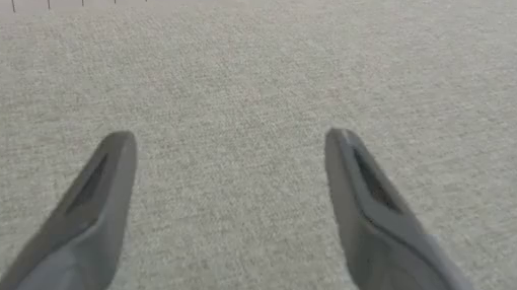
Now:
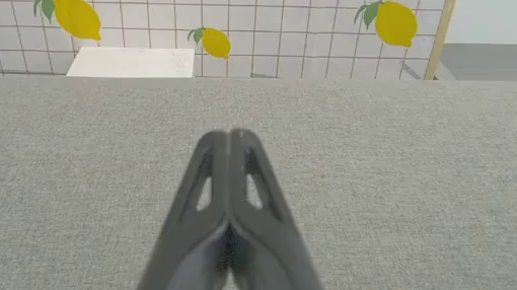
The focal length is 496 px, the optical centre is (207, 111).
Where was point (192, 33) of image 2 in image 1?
out of view
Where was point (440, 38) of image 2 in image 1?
out of view
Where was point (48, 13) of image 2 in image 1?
out of view
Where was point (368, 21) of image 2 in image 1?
out of view
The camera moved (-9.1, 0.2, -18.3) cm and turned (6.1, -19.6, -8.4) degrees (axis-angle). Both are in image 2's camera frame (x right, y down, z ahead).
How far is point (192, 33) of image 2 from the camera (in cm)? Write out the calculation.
In image 1: out of view, so can't triangulate
Depth ~ 94.0 cm
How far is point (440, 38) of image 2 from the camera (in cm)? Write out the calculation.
In image 1: out of view, so can't triangulate
Depth ~ 92.8 cm
